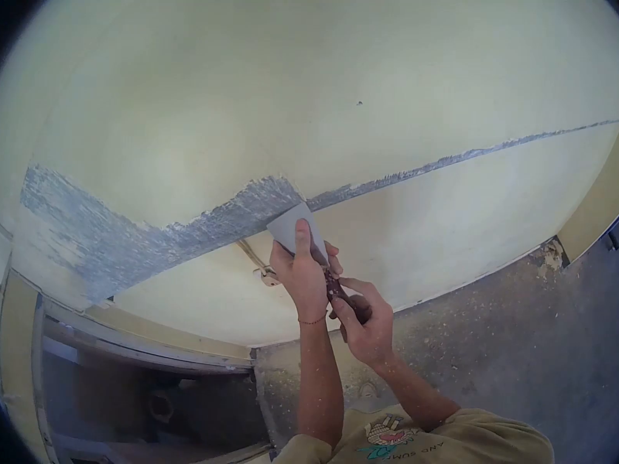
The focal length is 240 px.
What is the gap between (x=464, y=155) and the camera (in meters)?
0.273

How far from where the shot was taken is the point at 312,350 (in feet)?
0.934

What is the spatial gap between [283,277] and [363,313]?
12.3cm

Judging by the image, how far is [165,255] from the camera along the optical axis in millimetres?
356

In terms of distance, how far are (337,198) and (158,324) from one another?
978mm

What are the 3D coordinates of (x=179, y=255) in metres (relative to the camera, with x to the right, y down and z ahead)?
(-0.224, 0.040, 0.363)

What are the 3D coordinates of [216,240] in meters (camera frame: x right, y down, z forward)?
(-0.143, 0.013, 0.348)

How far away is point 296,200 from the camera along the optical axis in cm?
30.7

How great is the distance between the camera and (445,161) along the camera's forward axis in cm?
28.0

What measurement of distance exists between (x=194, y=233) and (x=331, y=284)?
21.2cm

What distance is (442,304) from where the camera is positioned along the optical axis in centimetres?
125.5

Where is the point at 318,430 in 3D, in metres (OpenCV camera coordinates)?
(0.008, 0.313, 0.278)

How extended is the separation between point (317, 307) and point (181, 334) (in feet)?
3.285

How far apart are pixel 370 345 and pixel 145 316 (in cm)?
90.4

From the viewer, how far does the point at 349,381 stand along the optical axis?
1250 millimetres

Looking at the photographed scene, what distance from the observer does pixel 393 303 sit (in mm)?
1130

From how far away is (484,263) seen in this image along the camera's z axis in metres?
0.990
